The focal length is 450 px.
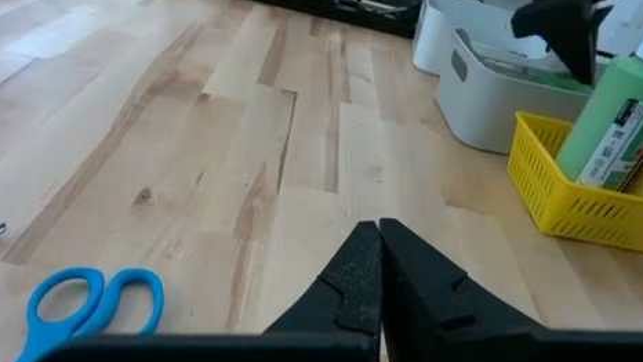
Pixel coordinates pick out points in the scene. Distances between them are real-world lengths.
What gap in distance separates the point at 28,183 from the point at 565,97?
42.7 cm

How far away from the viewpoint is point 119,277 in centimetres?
23.3

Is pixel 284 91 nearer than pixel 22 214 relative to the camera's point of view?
No

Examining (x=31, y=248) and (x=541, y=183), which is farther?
(x=541, y=183)

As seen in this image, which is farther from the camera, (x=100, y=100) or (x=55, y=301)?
(x=100, y=100)

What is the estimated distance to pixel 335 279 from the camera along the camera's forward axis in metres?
0.07

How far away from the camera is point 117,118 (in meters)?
0.35

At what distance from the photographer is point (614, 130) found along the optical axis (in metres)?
0.30

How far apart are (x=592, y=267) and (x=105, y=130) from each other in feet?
1.25

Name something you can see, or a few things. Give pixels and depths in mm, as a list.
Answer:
- blue scissors (82, 314): 211 mm

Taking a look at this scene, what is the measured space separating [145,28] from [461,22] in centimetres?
44.1

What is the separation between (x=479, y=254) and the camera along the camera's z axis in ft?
1.03

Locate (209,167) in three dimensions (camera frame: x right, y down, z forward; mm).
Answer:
(-82, -10, 329)

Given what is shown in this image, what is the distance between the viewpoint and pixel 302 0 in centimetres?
68.4

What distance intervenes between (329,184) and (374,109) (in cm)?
15.4

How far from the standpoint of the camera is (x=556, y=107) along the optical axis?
15.84 inches

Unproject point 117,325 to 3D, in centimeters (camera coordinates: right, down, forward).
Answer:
(-9.7, 6.9, 21.9)

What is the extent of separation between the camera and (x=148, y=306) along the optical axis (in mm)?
231
